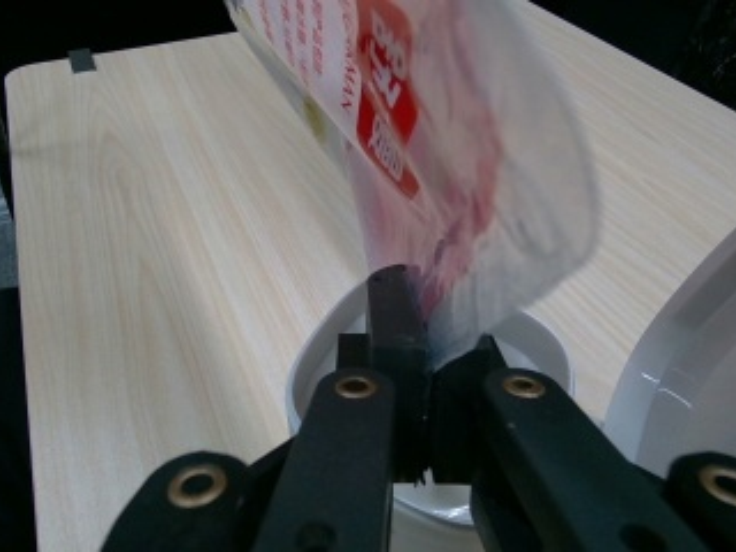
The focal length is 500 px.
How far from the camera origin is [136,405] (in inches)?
9.53

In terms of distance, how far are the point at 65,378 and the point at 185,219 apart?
125 millimetres

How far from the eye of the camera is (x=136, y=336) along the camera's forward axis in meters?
0.27

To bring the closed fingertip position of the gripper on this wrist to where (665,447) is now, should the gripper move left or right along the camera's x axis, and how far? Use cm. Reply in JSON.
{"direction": "right", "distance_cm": 6.6}

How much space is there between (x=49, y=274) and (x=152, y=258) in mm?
59

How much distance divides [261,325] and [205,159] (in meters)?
0.17

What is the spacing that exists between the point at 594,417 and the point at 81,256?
1.007 ft

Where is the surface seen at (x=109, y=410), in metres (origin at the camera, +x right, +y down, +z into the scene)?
(-0.125, 0.065, 0.240)

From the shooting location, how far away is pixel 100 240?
317 millimetres

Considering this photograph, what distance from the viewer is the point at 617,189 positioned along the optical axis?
378 millimetres

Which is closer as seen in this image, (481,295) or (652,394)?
(481,295)

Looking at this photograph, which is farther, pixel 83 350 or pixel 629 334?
pixel 629 334

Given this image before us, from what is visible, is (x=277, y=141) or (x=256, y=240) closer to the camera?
(x=256, y=240)

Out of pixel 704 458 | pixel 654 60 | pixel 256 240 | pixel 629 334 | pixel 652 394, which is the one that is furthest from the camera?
pixel 654 60

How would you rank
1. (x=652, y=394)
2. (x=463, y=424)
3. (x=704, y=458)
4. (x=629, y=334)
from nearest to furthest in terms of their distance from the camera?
1. (x=704, y=458)
2. (x=463, y=424)
3. (x=652, y=394)
4. (x=629, y=334)

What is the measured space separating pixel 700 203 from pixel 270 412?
34.4 cm

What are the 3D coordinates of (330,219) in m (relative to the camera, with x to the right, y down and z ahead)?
(-0.026, -0.038, 0.339)

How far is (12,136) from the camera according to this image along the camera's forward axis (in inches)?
15.32

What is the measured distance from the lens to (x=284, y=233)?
0.33 metres

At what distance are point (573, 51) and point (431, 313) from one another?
55.3 cm

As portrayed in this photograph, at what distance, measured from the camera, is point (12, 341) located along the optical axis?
1.144ft

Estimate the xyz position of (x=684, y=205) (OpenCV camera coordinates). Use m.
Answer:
(0.234, -0.052, 0.369)

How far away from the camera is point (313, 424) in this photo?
6.7 cm

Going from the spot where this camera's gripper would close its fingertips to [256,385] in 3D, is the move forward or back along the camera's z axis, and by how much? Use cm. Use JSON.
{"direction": "forward", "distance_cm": 14.0}

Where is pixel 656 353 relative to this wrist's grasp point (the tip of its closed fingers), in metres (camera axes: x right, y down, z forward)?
(0.068, 0.014, 0.019)

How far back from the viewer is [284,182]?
36.3 centimetres

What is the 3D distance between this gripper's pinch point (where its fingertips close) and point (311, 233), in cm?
22.4
